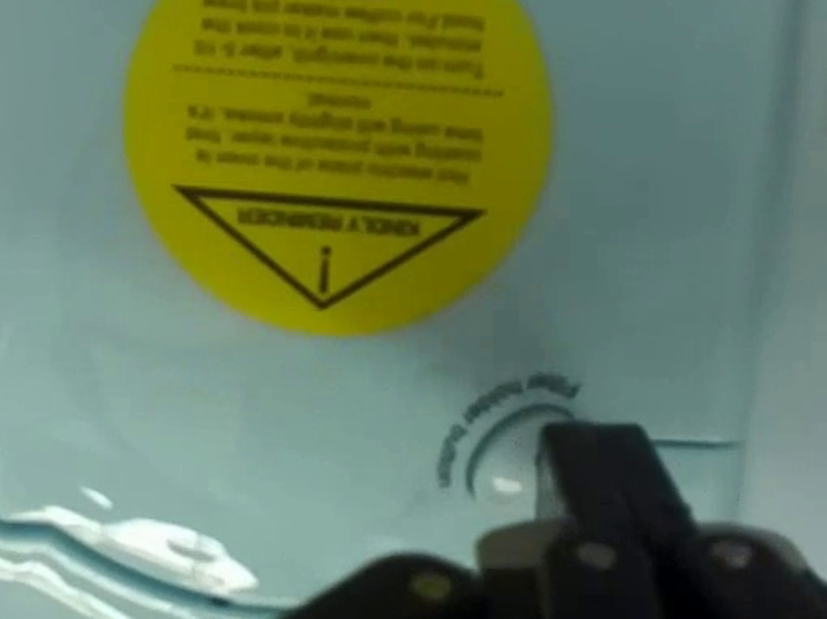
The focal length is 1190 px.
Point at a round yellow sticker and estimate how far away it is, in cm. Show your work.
Position in the image: (338, 94)
Edge pixels: (125, 118), (550, 118)
Size in the image = 550 − 125 = 425 px
Real size ≈ 6.5 cm
Distance = focal length × real size / size in the image = 1190 × 6.5 / 425 = 18.2 cm
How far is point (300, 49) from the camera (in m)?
0.179
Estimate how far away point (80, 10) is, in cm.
17.9
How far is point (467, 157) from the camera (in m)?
0.182
